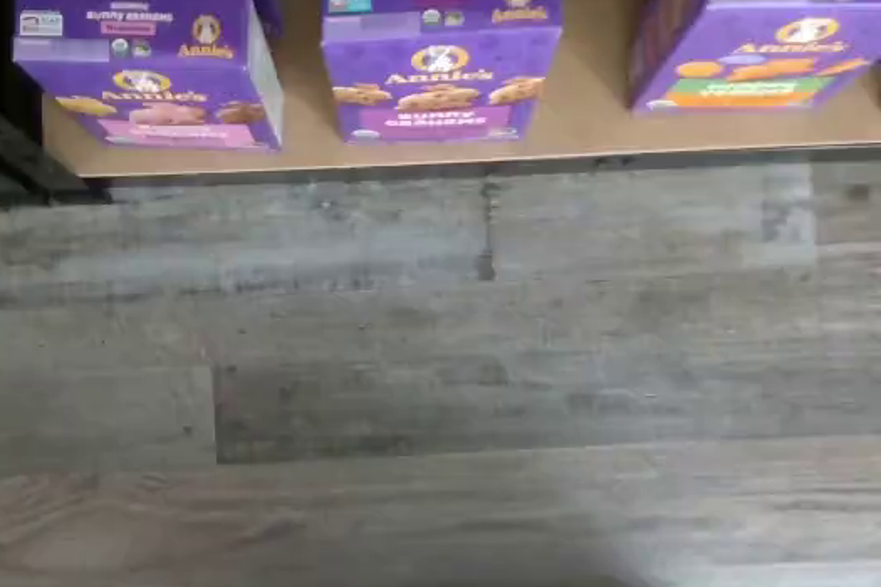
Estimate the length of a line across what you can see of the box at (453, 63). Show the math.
Physical span ≈ 13.9 cm
Edges: (326, 63), (551, 63)
Apparent span = 551 - 326 = 225 px
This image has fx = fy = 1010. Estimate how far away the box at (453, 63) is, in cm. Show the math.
Depth = focal length × physical span / apparent span = 1010 × 13.9 / 225 = 62.4 cm
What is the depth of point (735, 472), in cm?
82.5
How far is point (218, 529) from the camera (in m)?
0.848
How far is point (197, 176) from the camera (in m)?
0.863
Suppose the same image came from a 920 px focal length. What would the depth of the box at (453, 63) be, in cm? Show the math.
Depth = focal length × physical span / apparent span = 920 × 13.9 / 225 = 56.8 cm
